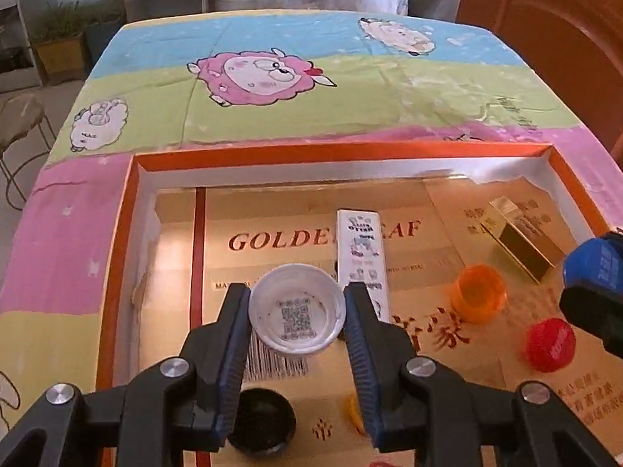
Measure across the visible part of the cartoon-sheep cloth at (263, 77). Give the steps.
Real span ≈ 11.2 cm
Endpoints: (203, 82), (323, 73)
Span in the image = sqrt((323 - 203)^2 + (82 - 73)^2) = 120 px
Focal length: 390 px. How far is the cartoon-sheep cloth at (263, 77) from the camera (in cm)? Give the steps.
Distance = focal length * real span / span in the image = 390 * 11.2 / 120 = 36.4 cm
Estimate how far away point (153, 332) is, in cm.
16.9
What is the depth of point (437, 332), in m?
0.176
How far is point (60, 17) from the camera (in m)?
1.407
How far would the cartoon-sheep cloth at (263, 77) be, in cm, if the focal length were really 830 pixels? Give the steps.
Distance = focal length * real span / span in the image = 830 * 11.2 / 120 = 77.5 cm
